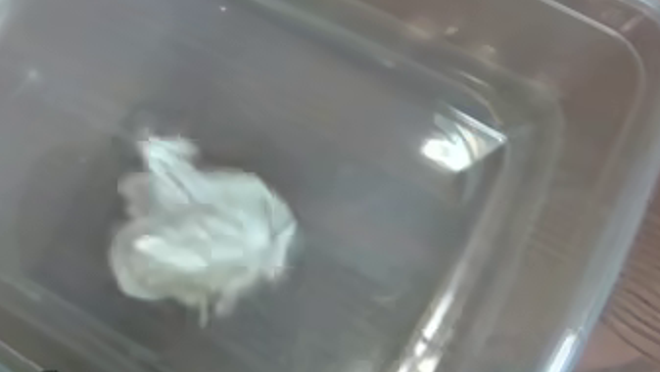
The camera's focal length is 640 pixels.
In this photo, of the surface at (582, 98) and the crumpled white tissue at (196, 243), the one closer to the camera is the crumpled white tissue at (196, 243).
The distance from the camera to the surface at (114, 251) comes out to twenty-five centimetres.
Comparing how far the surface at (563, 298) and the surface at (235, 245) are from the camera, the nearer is the surface at (563, 298).
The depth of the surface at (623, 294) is twenty-nine centimetres.
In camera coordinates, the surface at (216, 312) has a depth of twenty-six centimetres.
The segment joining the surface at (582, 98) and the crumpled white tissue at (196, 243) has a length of eighteen centimetres.
